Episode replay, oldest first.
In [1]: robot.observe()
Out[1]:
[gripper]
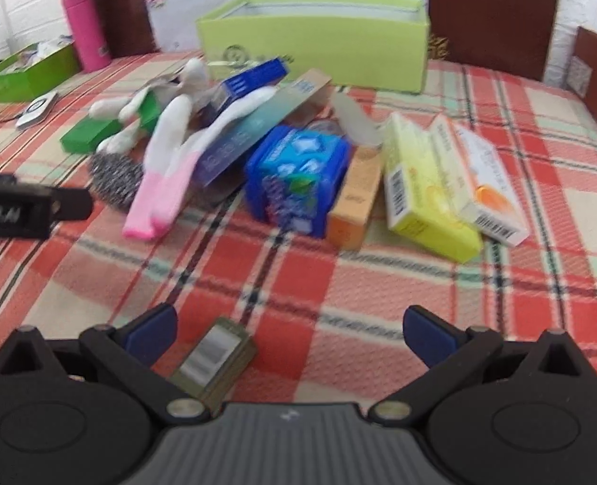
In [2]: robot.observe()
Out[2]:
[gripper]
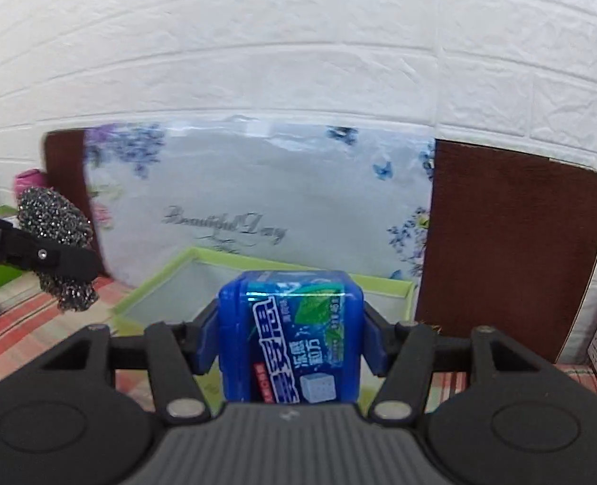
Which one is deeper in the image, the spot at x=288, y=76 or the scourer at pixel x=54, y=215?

the spot at x=288, y=76

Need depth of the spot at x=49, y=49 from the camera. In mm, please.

447 mm

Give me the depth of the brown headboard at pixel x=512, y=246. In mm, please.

323 mm

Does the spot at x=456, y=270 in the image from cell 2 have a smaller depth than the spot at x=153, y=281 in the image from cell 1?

no

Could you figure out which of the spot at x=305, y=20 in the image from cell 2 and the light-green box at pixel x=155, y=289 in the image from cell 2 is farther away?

the light-green box at pixel x=155, y=289 in the image from cell 2

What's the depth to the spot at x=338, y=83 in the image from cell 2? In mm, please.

343 mm

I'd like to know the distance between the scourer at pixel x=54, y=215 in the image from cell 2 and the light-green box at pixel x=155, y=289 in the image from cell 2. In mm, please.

219 mm

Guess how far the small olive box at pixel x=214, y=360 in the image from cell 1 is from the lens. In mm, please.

164 mm

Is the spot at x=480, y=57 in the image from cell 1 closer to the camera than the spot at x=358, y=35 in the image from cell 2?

no

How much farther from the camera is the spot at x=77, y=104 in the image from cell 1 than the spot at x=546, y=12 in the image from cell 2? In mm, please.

204 mm

